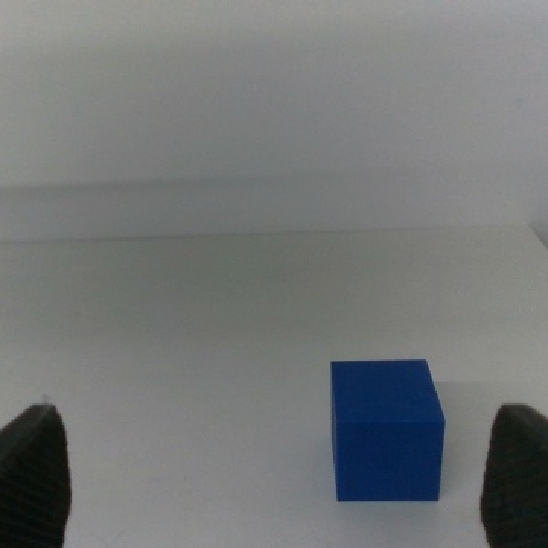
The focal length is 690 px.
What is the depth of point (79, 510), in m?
0.353
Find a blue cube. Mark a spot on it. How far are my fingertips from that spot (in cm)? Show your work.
Where the fingertips would meet: pixel (279, 456), depth ≈ 11.9 cm
Blue cube: pixel (387, 413), depth ≈ 32.3 cm
Forward = object depth − fingertip depth = 32.3 − 11.9 = 20.4 cm
Right of the fingertips ≈ 6.2 cm
Down from the fingertips ≈ 3.4 cm
Straight-line distance = √(forward² + right² + down²) = √(20.4² + 6.2² + 3.4²) = 21.6 cm
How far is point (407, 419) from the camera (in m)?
0.319
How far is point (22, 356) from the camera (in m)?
0.479
